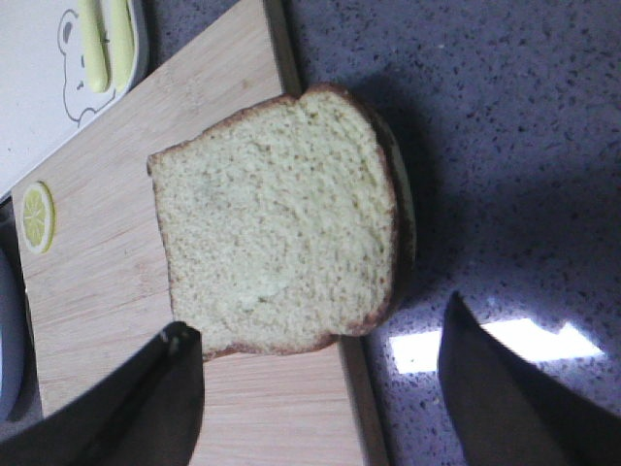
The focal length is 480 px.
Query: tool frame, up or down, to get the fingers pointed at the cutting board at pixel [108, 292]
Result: Down
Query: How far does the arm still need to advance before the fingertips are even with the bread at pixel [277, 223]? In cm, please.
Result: 9.6 cm
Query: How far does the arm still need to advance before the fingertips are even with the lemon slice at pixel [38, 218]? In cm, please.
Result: 26.8 cm
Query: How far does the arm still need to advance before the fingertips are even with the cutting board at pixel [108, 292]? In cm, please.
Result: 19.6 cm
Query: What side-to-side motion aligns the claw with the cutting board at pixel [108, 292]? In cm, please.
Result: Left: 14.3 cm
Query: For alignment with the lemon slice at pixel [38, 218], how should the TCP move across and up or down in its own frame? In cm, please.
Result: Left: 22.4 cm, down: 6.4 cm
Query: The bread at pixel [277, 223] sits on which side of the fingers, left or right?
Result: Left
